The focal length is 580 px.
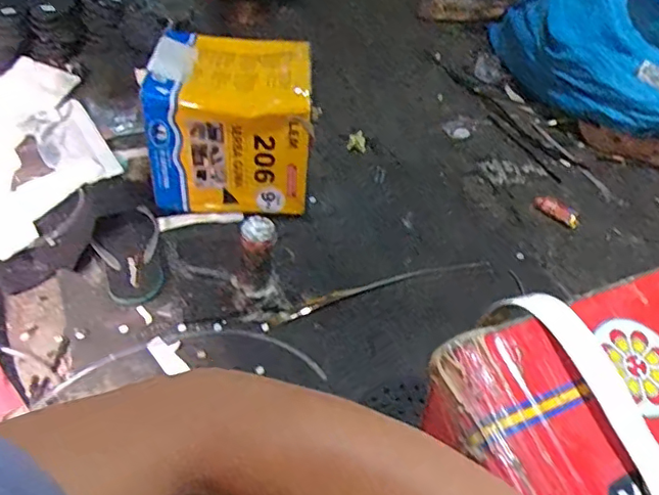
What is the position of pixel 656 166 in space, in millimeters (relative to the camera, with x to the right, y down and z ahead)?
(697, -173, 1198)

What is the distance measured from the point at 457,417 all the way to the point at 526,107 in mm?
1130

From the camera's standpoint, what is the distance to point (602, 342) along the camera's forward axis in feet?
1.23

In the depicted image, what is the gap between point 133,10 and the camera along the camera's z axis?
140.7 cm

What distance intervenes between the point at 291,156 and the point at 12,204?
0.47 metres

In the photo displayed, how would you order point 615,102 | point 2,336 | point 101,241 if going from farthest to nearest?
point 615,102
point 101,241
point 2,336

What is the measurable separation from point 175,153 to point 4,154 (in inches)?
12.77

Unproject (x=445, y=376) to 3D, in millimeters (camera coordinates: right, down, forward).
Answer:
(73, 81, 362)

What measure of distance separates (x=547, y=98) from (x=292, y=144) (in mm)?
695

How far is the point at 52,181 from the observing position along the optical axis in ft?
3.31

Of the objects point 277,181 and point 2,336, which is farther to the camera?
point 277,181

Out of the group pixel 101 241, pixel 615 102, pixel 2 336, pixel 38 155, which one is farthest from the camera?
pixel 615 102

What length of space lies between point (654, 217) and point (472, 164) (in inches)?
14.92

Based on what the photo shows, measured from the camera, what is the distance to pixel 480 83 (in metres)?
1.41

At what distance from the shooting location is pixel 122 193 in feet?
3.25

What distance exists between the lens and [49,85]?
3.939 feet

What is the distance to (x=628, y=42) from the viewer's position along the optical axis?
3.717 feet

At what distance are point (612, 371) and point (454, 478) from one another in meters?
0.16

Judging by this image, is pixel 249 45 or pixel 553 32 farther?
pixel 553 32

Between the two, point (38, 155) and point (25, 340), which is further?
point (38, 155)

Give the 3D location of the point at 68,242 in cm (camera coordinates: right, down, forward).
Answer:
(-41.0, -0.7, 94.6)

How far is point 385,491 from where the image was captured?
0.26 m

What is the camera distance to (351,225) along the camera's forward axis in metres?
1.06
